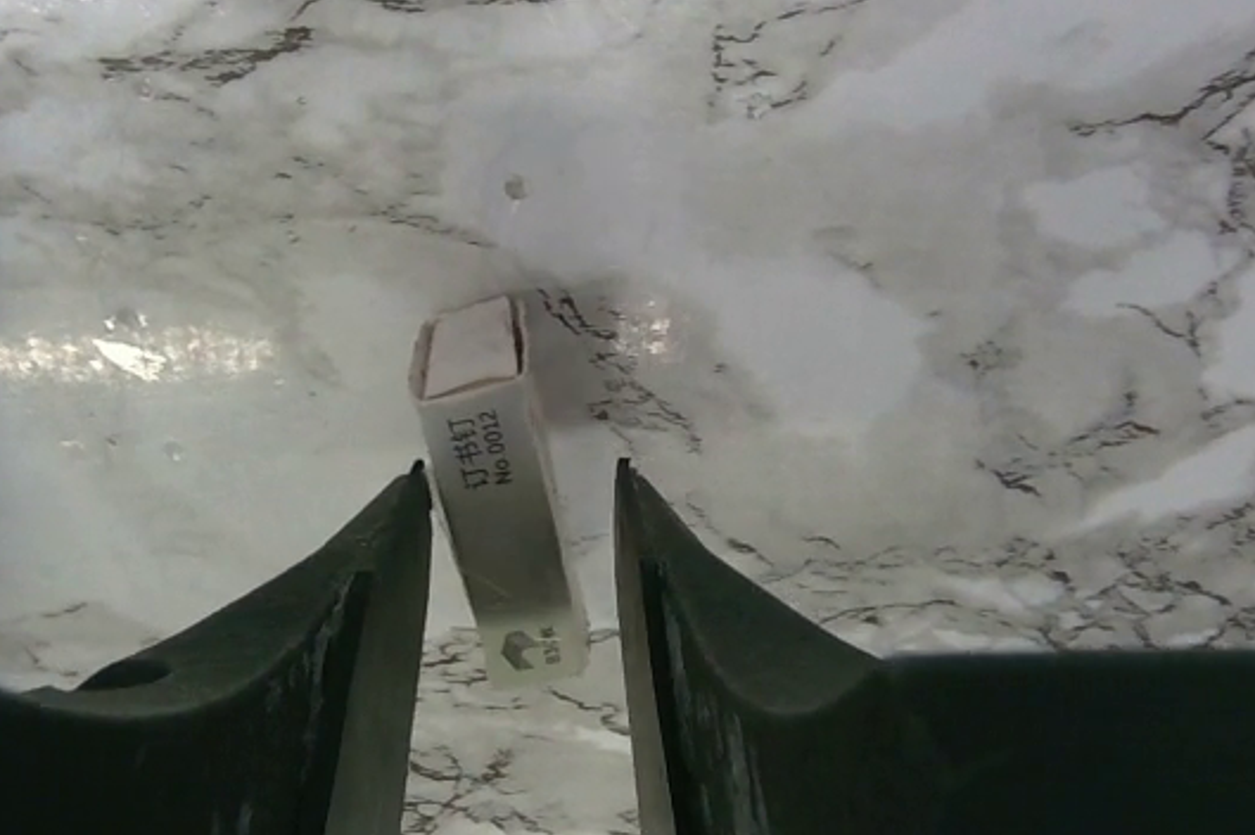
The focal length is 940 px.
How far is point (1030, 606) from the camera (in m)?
0.196
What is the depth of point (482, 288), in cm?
15.4
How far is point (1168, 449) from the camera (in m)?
0.182
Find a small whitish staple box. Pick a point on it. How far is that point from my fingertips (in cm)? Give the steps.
Where the fingertips would meet: pixel (521, 493), depth ≈ 14.9 cm
Small whitish staple box: pixel (470, 378), depth ≈ 12.9 cm
Ahead = object depth − fingertip depth = 12.9 − 14.9 = -2.0 cm
Right of the fingertips ≈ -0.6 cm
Down from the fingertips ≈ -1.9 cm
Straight-line distance = √(ahead² + right² + down²) = √((-2.0)² + (-0.6)² + (-1.9)²) = 2.8 cm
